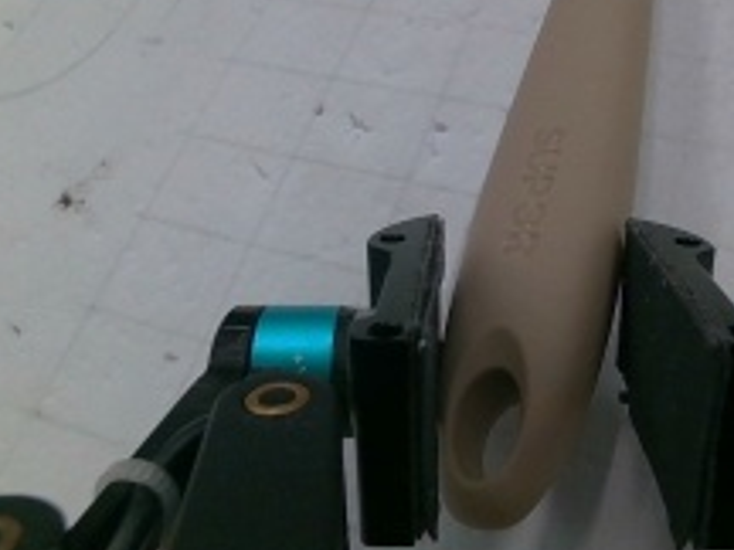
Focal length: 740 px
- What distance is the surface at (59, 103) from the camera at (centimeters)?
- The depth is 16.9 cm.
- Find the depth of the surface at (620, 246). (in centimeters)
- Approximately 9.1 cm.
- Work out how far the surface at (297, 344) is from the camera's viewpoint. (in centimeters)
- 8.0 cm, roughly.
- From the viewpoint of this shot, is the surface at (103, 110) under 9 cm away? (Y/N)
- N
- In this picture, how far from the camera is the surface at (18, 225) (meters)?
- 0.156 m from the camera.
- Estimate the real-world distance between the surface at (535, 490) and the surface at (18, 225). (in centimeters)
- Best guess: 11.9 cm.
